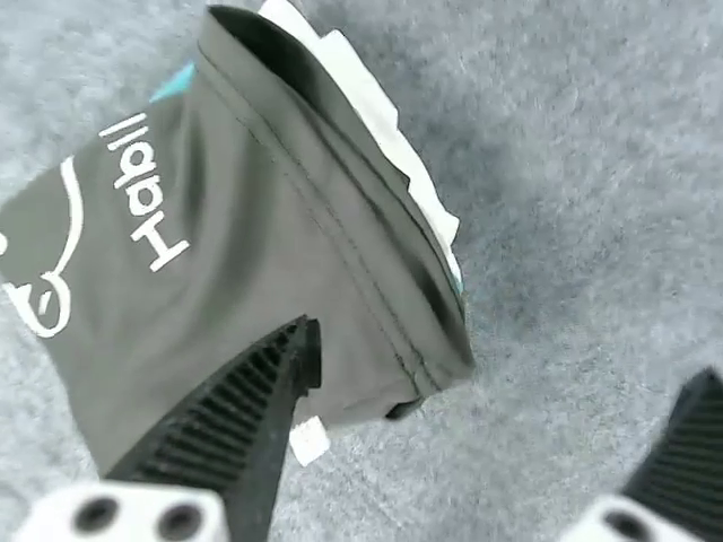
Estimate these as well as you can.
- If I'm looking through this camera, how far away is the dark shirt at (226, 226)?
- 0.184 meters
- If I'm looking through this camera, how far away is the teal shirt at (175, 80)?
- 0.209 meters
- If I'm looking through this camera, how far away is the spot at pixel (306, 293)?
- 0.185 meters
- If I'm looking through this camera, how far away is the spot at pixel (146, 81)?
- 0.254 meters
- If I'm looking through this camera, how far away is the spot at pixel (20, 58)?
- 0.258 meters
